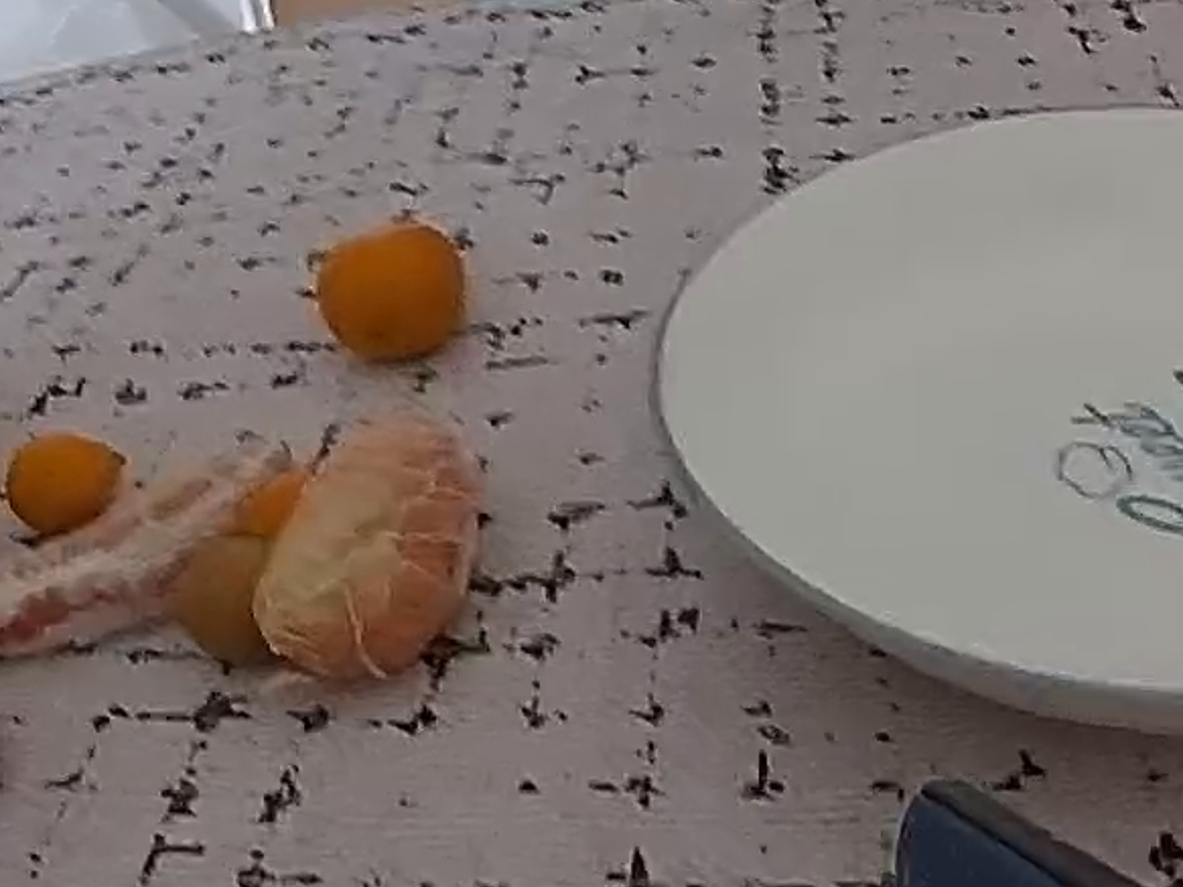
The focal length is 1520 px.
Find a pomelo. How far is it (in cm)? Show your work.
Location: (372, 549)
Edges: (294, 509), (468, 597)
Apparent span = √((468 - 294)² + (597 - 509)²) = 195 px
True span ≈ 3.9 cm
Distance = focal length × true span / apparent span = 1520 × 3.9 / 195 = 30.4 cm
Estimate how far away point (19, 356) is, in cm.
43.0
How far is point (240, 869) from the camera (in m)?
0.26
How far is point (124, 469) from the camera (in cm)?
37.8
